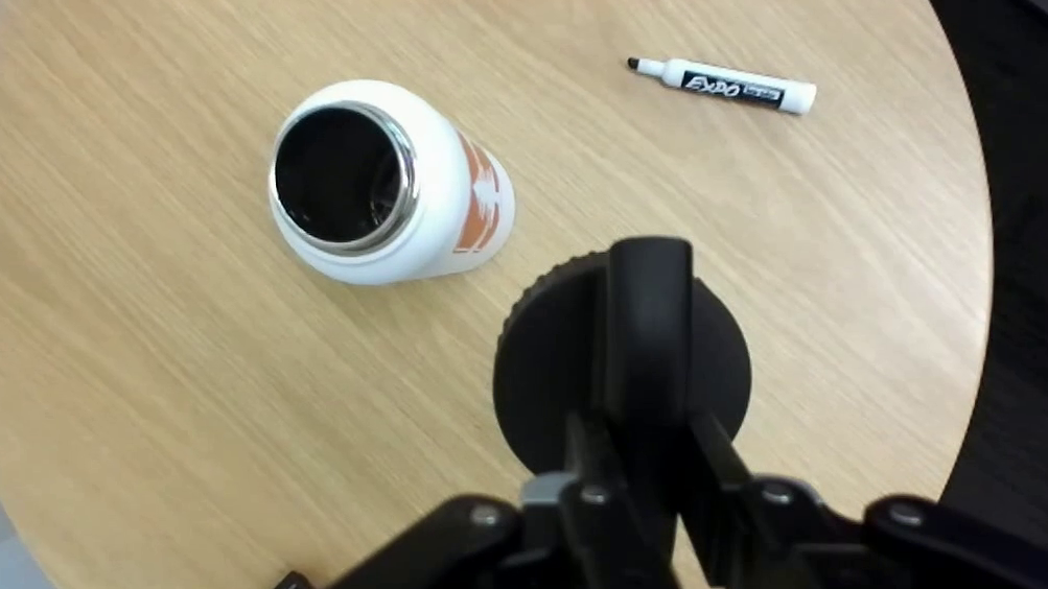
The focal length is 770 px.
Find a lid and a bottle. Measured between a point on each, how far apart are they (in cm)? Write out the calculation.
Lid: at (557, 359), depth ≈ 19.4 cm
Bottle: at (439, 197), depth ≈ 33.3 cm
Offset across the image ≈ 8.5 cm
Depth offset = 33.3 − 19.4 = 13.9 cm
Distance = √(offset across the image² + depth offset²) = √(8.5² + 13.9²) = 16.3 cm
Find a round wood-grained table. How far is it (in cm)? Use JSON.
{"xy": [139, 366], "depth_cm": 59.3}
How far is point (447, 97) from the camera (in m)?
0.523
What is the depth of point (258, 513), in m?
0.597
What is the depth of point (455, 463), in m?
0.566
